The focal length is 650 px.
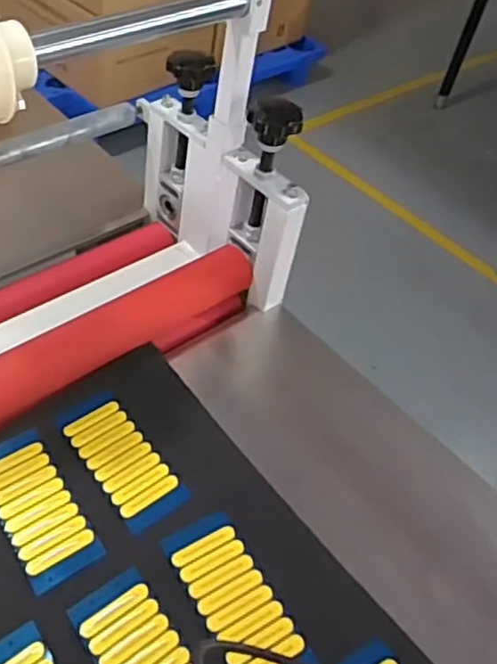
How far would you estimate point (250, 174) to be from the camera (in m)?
0.61

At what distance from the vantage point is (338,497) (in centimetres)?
57.1

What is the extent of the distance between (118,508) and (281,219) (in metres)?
0.29

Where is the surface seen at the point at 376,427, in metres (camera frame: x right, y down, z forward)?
(0.109, 0.081, 0.616)

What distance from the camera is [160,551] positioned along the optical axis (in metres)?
0.50

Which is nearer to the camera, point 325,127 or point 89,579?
point 89,579

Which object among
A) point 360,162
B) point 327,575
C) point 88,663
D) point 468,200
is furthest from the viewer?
point 360,162

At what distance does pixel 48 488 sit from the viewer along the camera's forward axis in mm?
513

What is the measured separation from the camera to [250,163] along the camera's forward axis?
2.014ft

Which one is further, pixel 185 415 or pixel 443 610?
pixel 185 415

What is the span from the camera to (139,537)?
500 mm

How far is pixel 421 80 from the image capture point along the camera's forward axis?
2.48 meters

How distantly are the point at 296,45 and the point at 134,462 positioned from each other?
2265mm

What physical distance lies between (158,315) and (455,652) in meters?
0.35

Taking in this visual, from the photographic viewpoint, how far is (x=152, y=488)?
1.736 feet

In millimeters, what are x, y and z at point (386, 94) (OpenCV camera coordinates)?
(518, -922, 2535)

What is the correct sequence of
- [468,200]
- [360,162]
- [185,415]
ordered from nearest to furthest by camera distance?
[185,415]
[468,200]
[360,162]

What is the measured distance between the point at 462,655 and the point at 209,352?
1.292 feet

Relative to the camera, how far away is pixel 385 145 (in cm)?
255.4

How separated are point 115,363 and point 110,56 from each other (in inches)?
63.24

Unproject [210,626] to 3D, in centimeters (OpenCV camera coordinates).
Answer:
(-2.9, 19.9, 47.4)

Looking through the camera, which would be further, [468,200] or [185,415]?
[468,200]

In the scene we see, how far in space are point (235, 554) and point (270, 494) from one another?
60 millimetres
